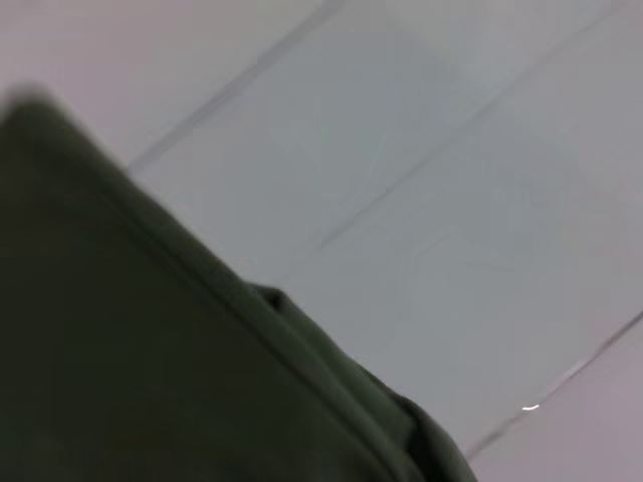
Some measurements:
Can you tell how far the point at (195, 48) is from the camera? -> Roughly 105.3 cm.
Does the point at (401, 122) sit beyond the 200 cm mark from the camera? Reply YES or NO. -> NO.
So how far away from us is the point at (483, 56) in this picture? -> It's roughly 101.0 cm from the lens.
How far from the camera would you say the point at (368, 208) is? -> Its depth is about 97.6 cm.
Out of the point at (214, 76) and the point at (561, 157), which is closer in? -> The point at (561, 157) is nearer.
